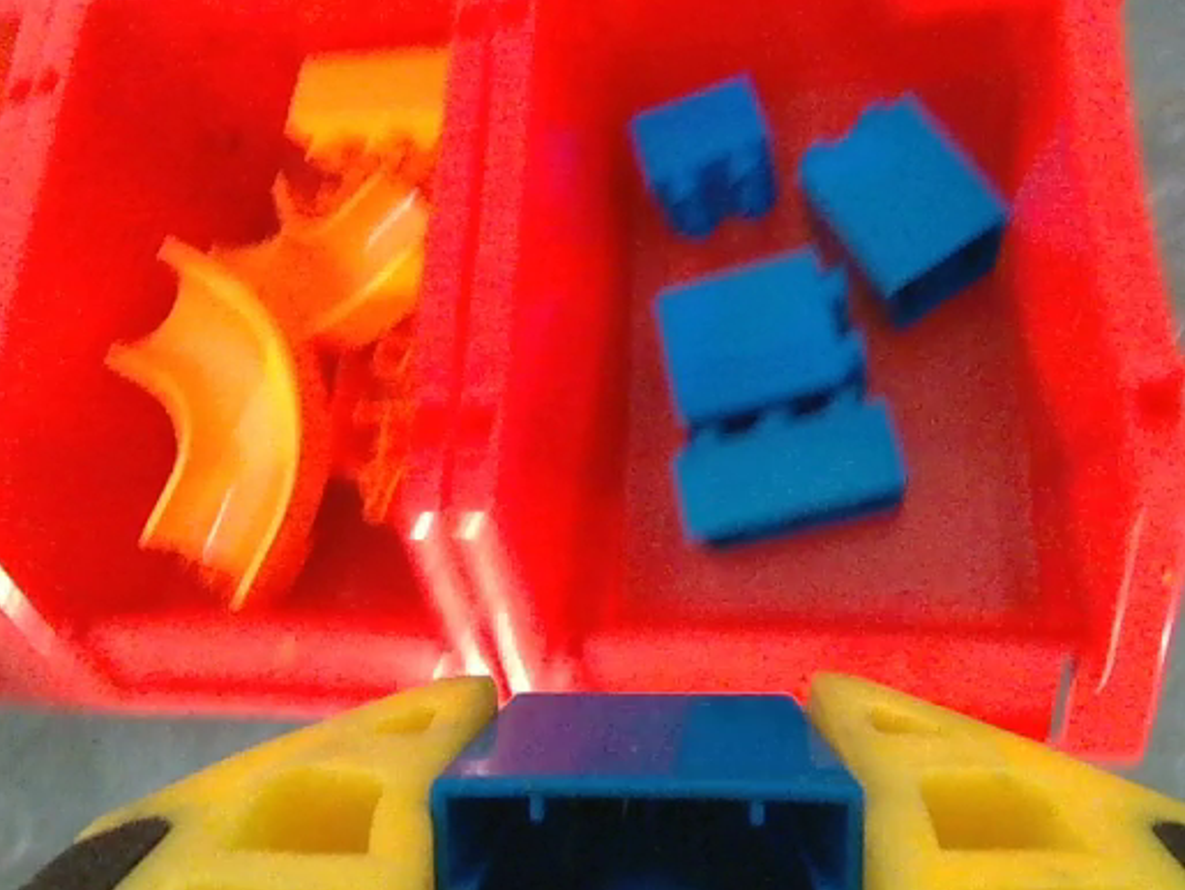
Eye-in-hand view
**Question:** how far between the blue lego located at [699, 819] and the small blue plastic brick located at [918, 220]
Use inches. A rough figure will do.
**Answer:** 6 in

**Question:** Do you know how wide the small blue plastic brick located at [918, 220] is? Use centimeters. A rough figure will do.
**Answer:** 3 cm

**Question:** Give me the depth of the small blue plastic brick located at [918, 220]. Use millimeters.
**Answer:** 202 mm

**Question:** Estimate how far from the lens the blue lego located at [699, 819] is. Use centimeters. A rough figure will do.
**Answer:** 7 cm

